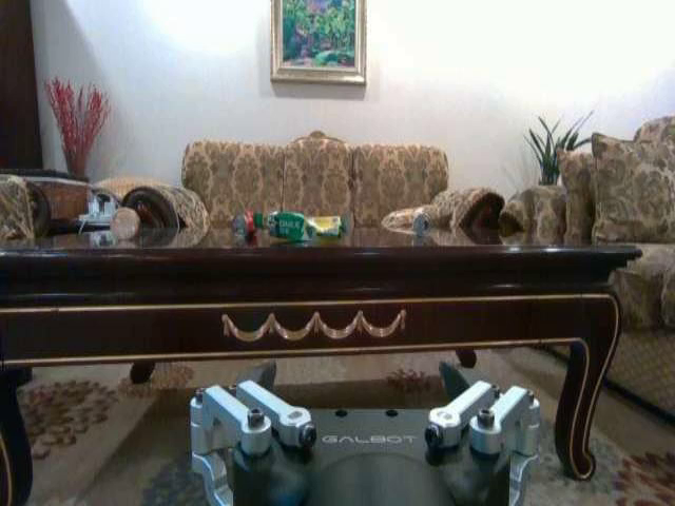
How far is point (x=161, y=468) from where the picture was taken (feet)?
3.3 feet
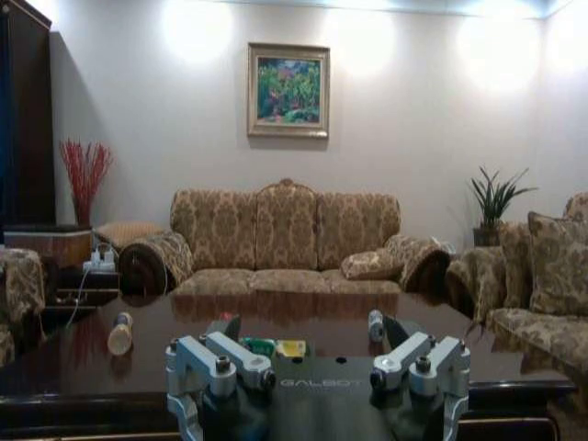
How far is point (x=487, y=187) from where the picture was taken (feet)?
9.9 feet
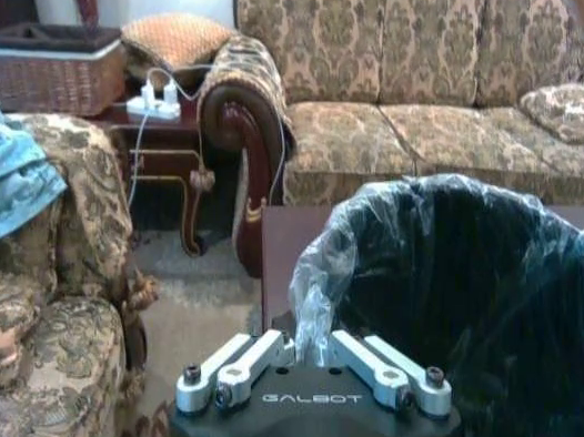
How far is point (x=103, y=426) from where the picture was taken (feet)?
2.3 feet
